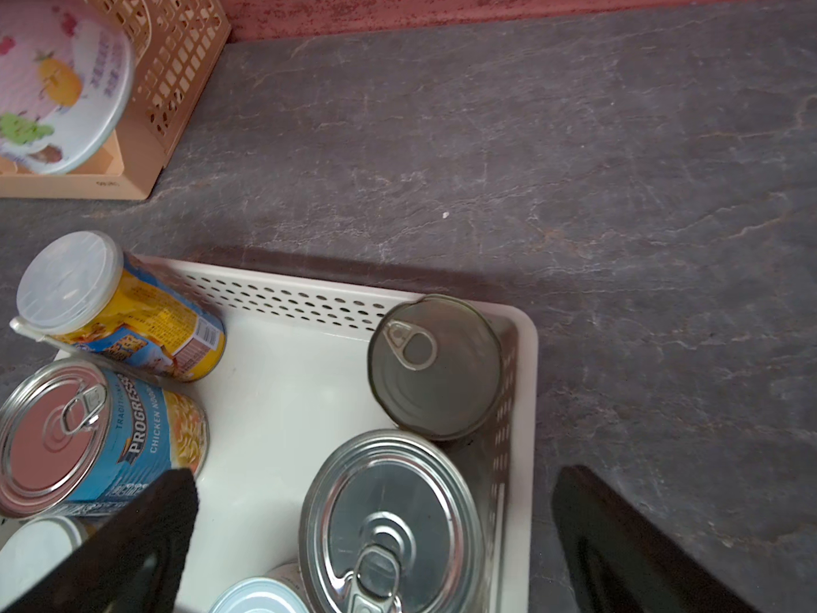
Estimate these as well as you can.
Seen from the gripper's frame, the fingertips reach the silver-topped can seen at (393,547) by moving 0.4 inches right, 3.9 inches down and 1.8 inches forward.
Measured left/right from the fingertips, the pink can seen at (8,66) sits 5.1 inches left.
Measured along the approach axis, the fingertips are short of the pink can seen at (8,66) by 3.6 inches.
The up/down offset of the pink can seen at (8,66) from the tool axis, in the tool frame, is 3.4 inches up.
